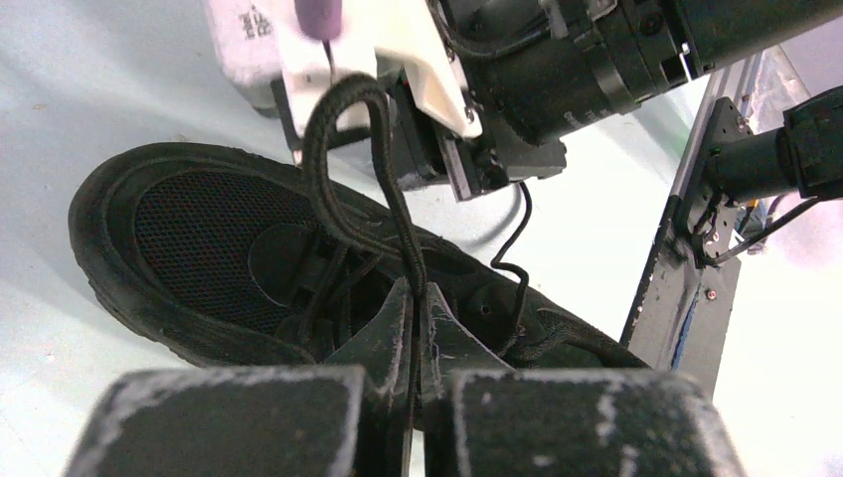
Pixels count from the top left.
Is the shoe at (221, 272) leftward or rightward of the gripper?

left

